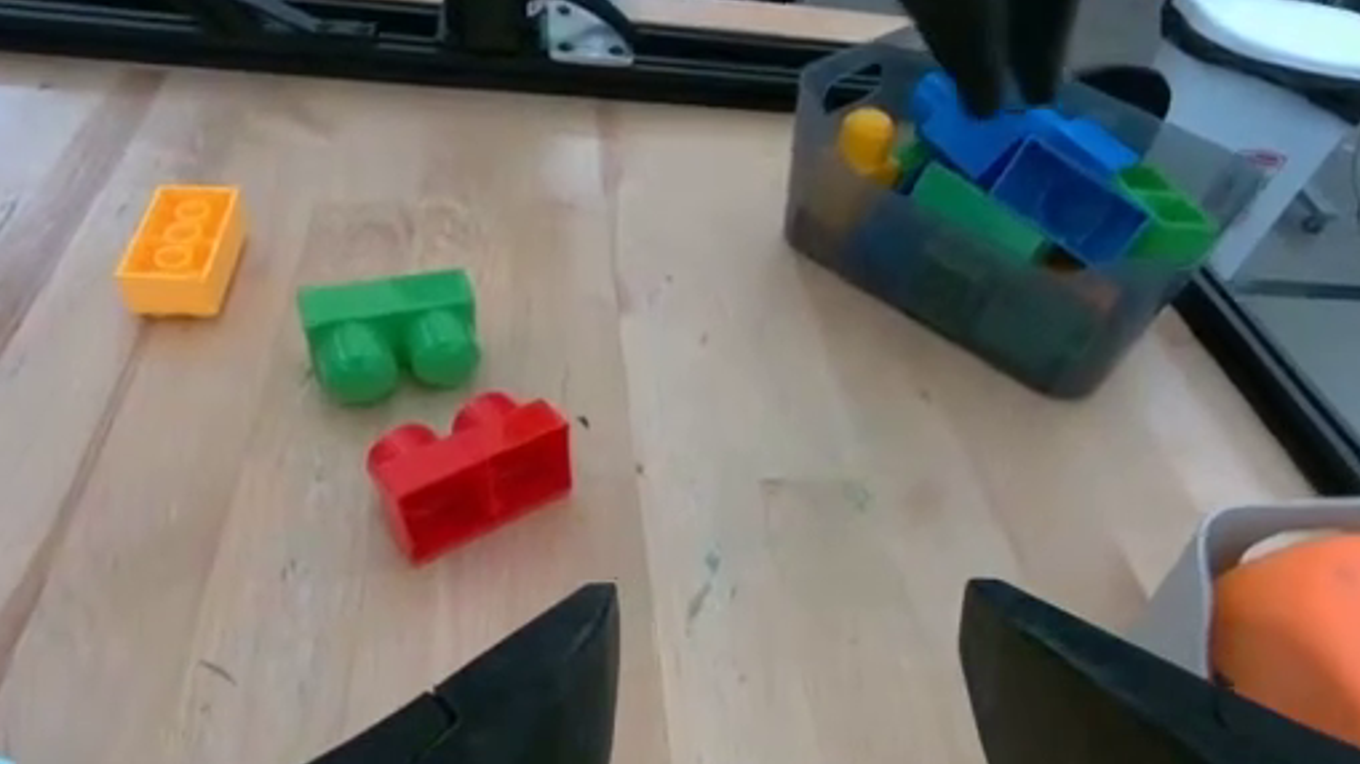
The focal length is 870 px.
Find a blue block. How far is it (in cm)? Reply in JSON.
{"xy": [1088, 217], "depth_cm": 37.8}
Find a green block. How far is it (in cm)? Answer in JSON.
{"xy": [388, 327], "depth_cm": 32.3}
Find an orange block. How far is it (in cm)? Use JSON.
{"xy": [185, 247], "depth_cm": 34.5}
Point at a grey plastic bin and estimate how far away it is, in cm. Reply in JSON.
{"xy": [1054, 324], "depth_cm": 37.6}
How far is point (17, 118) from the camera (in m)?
0.421
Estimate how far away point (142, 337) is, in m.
0.336
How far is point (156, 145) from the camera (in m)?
0.425
